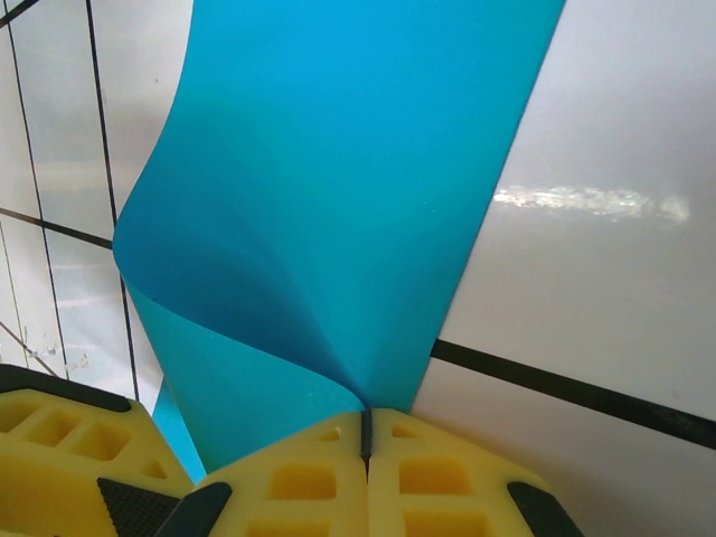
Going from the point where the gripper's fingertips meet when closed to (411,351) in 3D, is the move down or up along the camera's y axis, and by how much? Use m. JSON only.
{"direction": "up", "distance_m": 0.019}

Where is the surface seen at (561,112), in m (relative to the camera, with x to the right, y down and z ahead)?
(0.029, -0.023, 0.062)

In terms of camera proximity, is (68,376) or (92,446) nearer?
(92,446)

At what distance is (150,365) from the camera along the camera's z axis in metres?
0.176

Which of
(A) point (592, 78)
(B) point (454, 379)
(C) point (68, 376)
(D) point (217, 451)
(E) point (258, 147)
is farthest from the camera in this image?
(C) point (68, 376)

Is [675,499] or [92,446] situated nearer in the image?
[675,499]

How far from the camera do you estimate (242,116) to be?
0.107 meters

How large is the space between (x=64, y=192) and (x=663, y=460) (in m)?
0.240

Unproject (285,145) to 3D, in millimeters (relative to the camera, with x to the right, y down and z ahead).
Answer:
(-16, -28, 98)

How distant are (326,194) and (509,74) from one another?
42 millimetres

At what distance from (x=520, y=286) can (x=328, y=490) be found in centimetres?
4.5

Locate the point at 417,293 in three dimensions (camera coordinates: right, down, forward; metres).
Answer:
(0.011, 0.004, 0.083)

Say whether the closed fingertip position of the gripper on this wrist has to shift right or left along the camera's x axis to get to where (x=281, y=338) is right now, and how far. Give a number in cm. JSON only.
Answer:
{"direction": "left", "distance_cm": 2.1}

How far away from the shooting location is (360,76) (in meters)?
0.083

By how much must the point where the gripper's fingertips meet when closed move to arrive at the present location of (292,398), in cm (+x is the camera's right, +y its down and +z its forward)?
(-1.8, -0.3, 1.7)

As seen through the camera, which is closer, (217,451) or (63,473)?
(63,473)

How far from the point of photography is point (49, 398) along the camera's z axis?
109mm

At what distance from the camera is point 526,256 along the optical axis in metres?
0.069

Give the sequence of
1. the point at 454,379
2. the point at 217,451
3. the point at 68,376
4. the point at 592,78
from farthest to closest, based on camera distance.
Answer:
the point at 68,376, the point at 217,451, the point at 454,379, the point at 592,78

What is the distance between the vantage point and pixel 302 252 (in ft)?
0.327

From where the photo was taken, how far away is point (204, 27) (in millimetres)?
111

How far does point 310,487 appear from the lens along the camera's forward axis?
7.2cm

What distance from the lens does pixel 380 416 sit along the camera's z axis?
8.5 centimetres

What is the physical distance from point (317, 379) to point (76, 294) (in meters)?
0.177

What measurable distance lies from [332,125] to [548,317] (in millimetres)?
54

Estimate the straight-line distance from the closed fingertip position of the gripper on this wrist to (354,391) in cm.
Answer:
1.0
